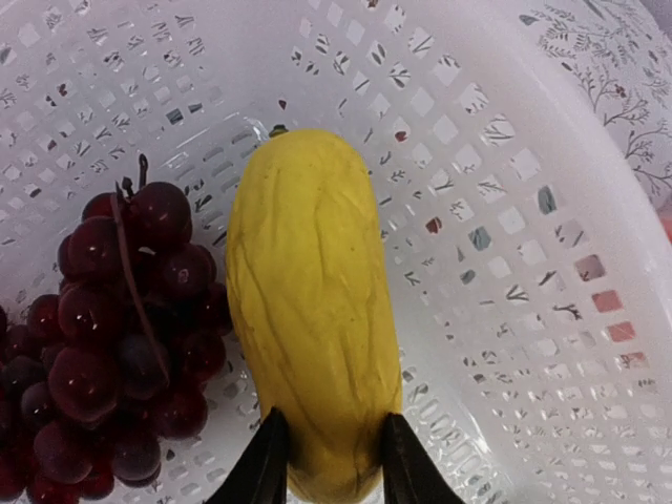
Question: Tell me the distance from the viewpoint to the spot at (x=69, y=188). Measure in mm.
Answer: 132 mm.

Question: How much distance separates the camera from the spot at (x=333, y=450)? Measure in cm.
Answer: 8.4 cm.

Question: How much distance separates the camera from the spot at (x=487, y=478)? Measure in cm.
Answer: 14.3 cm.

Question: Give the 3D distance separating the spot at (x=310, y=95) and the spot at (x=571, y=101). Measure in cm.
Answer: 9.5 cm.

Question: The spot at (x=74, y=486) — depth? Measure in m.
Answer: 0.079 m.

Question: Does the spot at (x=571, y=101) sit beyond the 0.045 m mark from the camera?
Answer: Yes.

